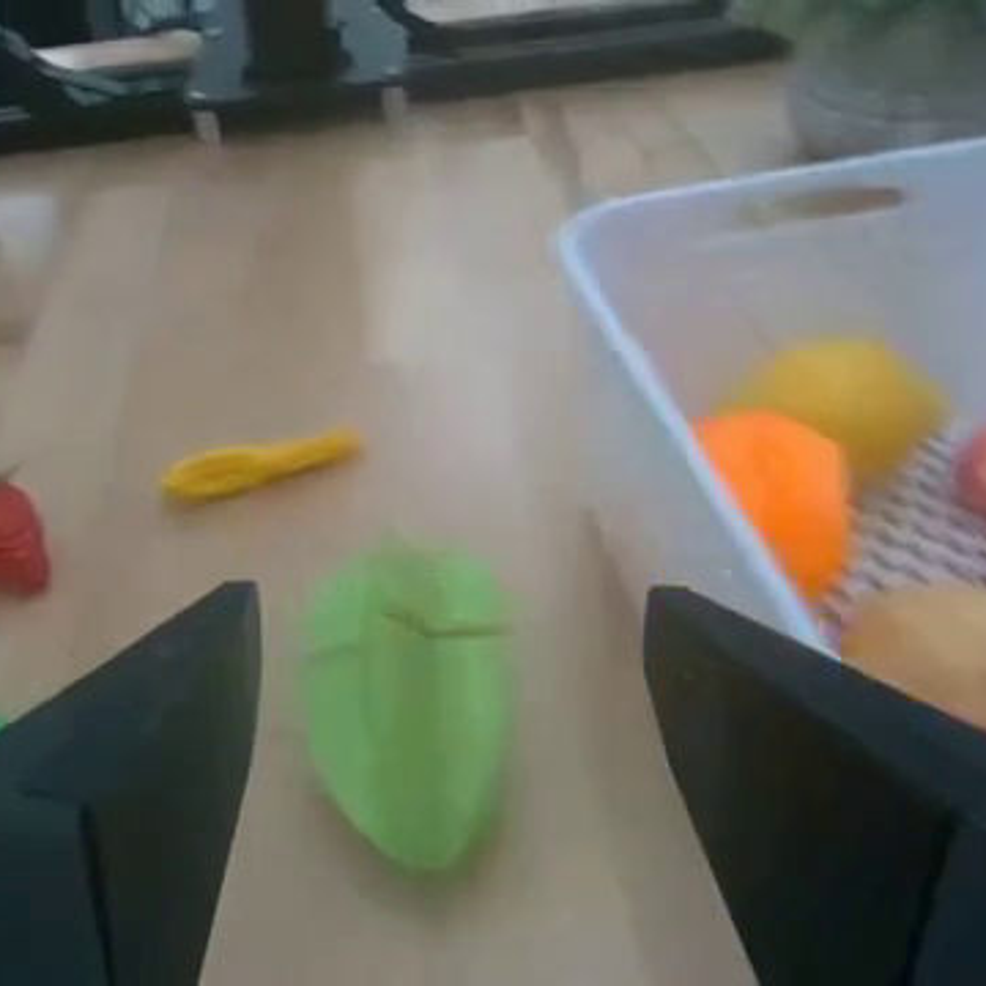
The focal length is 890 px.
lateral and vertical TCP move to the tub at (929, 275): 14.9 centimetres right and 2.3 centimetres up
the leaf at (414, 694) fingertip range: 8.9 centimetres
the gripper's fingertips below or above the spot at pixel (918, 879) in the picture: above
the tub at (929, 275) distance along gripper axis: 16.6 centimetres
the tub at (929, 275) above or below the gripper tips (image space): above
